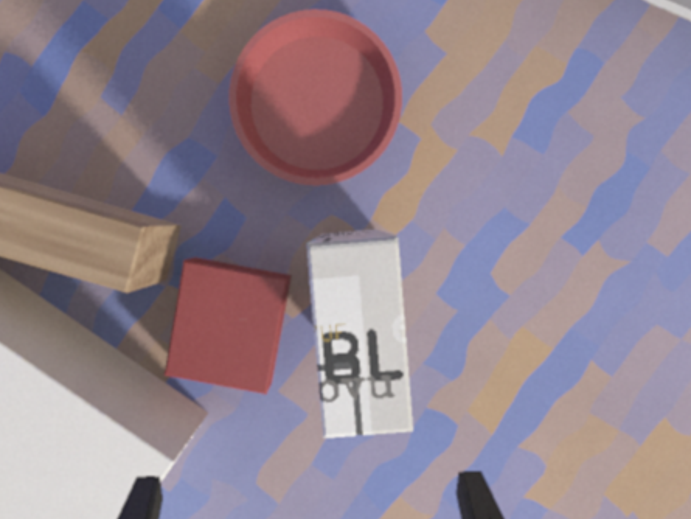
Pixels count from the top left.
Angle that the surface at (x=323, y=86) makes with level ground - 0 degrees
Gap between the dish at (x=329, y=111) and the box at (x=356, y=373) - 18 millimeters
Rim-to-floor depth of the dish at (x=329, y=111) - 13 millimeters
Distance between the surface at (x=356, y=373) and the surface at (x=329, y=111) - 147 millimeters
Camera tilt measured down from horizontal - 87 degrees
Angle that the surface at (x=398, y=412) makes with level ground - 0 degrees
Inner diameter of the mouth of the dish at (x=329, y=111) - 58 millimeters
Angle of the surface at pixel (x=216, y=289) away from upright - 90 degrees
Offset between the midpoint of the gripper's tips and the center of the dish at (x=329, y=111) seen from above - 90 millimeters
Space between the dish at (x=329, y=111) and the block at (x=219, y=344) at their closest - 35 millimeters
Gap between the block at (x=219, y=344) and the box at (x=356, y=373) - 13 millimeters
